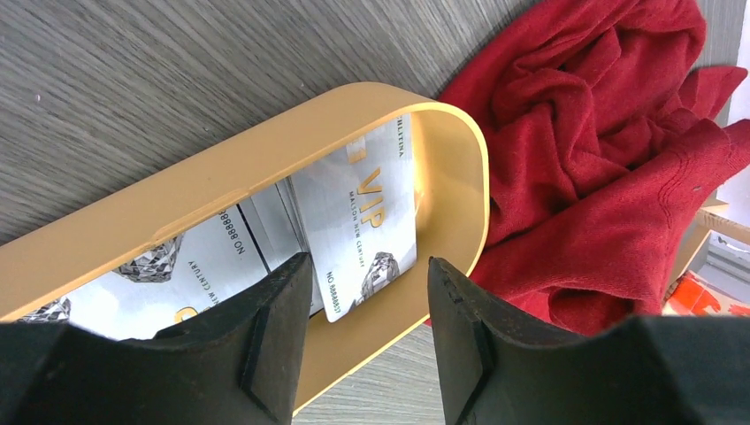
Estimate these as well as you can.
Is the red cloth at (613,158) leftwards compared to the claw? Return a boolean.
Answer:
False
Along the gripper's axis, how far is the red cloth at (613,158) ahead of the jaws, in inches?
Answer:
1.8in
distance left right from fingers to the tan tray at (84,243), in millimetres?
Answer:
Left by 70mm
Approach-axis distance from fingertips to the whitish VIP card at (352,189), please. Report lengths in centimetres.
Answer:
1.7cm
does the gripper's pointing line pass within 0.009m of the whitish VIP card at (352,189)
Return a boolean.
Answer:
False
